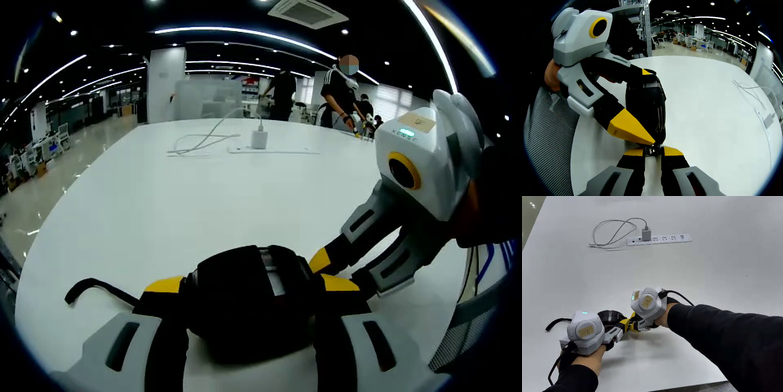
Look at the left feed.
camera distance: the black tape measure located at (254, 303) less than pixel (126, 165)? Yes.
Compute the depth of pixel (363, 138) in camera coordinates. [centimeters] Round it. 113
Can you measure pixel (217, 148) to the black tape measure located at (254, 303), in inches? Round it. 18
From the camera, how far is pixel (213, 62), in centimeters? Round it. 451
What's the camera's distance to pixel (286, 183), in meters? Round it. 0.33
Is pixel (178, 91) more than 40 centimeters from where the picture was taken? Yes.
